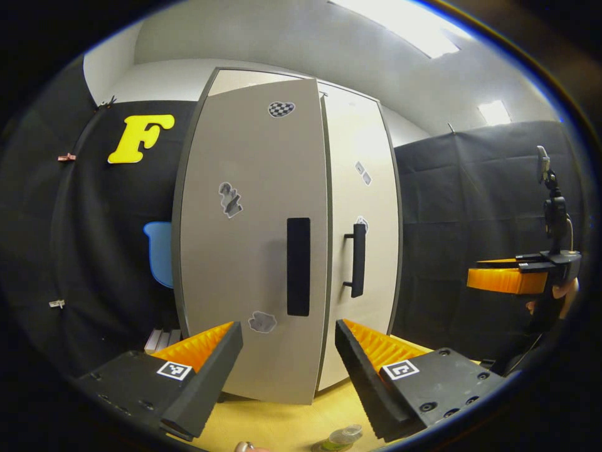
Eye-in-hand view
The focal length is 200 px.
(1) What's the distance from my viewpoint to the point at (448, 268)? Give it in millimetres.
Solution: About 871mm from the camera.
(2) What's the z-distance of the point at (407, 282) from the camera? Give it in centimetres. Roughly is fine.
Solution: 108cm.
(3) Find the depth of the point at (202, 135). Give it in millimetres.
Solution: 343mm.
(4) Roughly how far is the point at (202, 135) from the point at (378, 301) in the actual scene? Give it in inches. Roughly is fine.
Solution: Just about 24in.
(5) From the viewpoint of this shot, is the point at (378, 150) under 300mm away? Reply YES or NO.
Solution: NO
